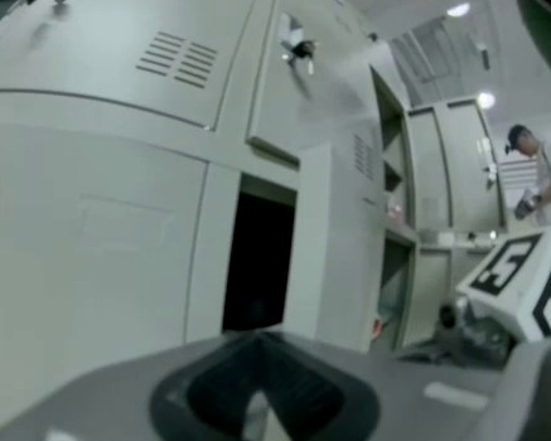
How much distance separates the camera from pixel 81,270?
9.6 centimeters.

How far is pixel 279,111 located from pixel 347,140?
15.4 centimeters.

How far does the camera sit from pixel 347,140?
31.3 centimeters.

how far is pixel 272,78 from pixel 272,91 in real life
2.2 centimeters.

pixel 272,78 vs pixel 182,377, which is further away
Pixel 272,78.

